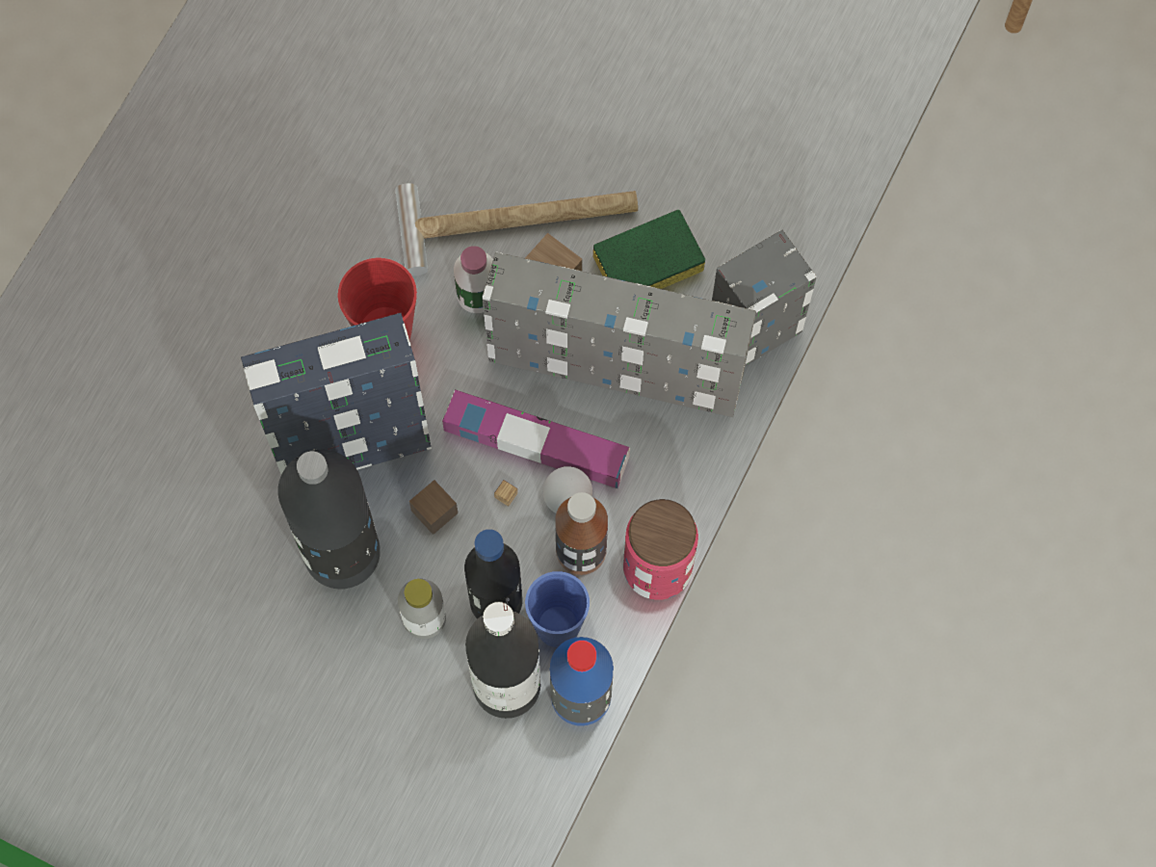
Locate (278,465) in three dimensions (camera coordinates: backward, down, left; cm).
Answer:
(-245.5, 3.6, 33.5)

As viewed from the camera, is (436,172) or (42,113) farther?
(42,113)

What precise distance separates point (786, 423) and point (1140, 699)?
0.65 meters

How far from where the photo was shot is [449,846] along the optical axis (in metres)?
2.40

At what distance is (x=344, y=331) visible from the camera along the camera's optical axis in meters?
2.30

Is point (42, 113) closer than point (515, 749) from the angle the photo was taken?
No

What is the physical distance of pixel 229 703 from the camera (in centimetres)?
245.2

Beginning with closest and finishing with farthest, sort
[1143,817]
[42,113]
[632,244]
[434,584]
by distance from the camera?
[434,584], [632,244], [1143,817], [42,113]

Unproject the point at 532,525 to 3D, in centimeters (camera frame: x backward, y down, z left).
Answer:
(-252.3, 10.6, 5.3)

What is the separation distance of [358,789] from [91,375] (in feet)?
1.94

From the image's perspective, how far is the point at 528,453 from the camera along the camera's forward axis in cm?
252.8

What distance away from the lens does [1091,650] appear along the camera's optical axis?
3.16m

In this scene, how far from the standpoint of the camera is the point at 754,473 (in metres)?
3.25

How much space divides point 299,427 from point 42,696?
0.43 meters

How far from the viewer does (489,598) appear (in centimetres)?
236.9

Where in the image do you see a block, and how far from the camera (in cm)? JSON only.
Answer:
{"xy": [433, 507], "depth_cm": 248.9}

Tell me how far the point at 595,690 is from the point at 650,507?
0.691 ft

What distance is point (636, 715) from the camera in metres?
3.13
